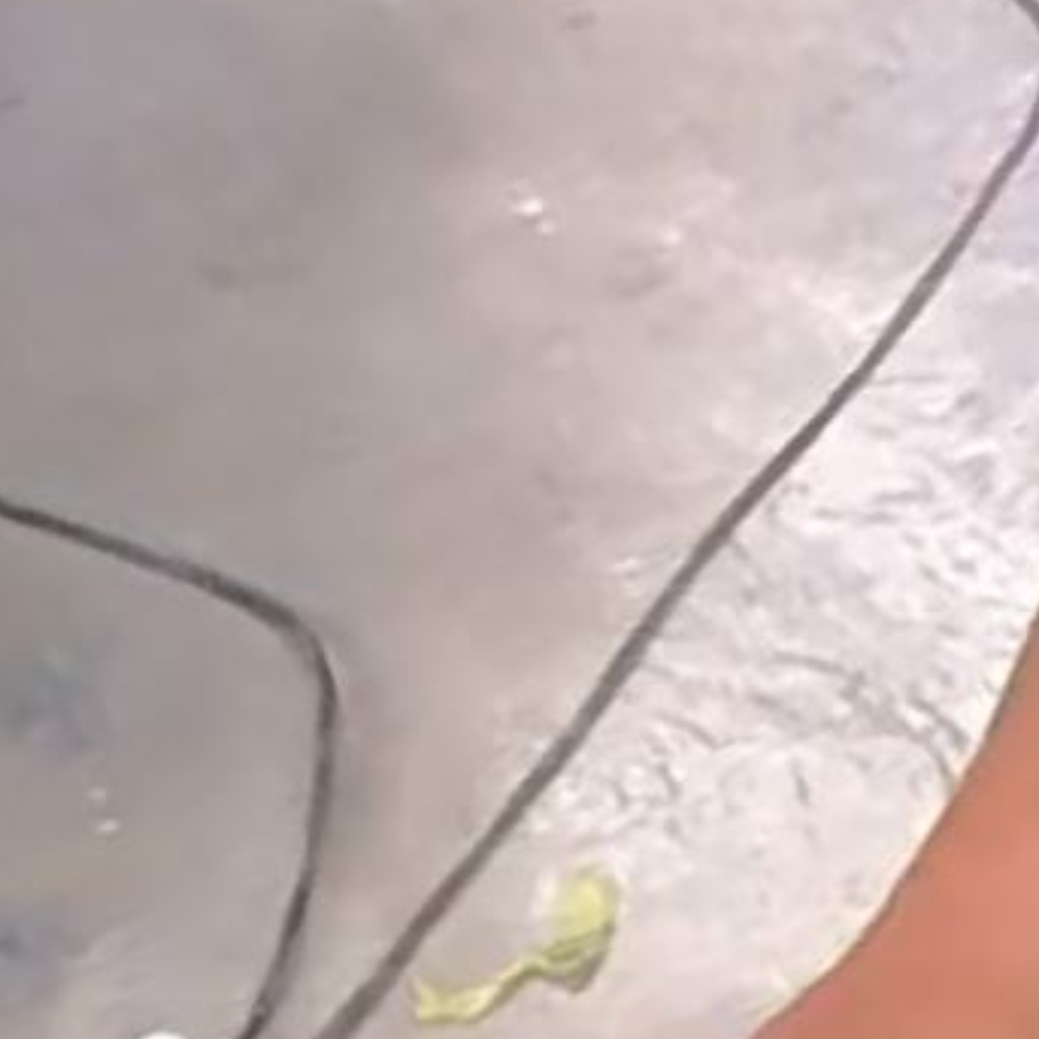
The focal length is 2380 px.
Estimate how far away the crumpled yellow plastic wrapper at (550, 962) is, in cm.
93.2
